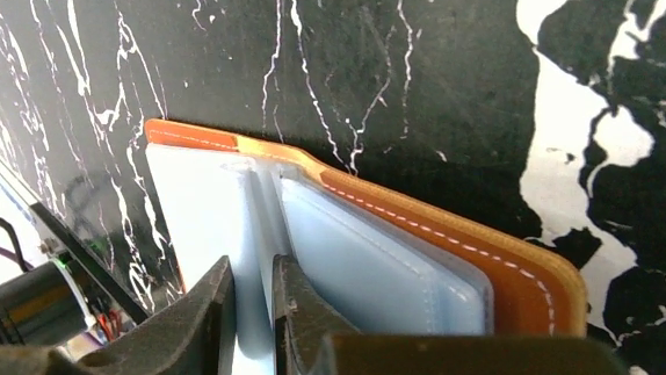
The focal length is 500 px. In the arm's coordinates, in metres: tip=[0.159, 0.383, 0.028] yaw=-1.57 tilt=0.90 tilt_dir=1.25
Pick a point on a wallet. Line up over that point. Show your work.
Wallet: at (417, 271)
Where the gripper would land: (252, 265)
Offset right in the image ≈ 0.054 m
Offset up in the image ≈ 0.038 m
Image right, in the arm's axes = (cos(yaw), sin(yaw)) = (cos(-1.57), sin(-1.57)) = (0.001, -1.000)
Image up, in the arm's axes = (-sin(yaw), cos(yaw)) = (1.000, 0.001)
Move = offset right * image right + offset up * image up = 0.054 * (0.001, -1.000) + 0.038 * (1.000, 0.001) = (0.038, -0.054) m
Goal = tip + move = (0.159, 0.383) + (0.038, -0.054) = (0.197, 0.329) m
Length of the move = sqrt(0.038^2 + (-0.054)^2) = 0.066 m
Lined up already (within 0.02 m)? 0.066 >= 0.02, so no
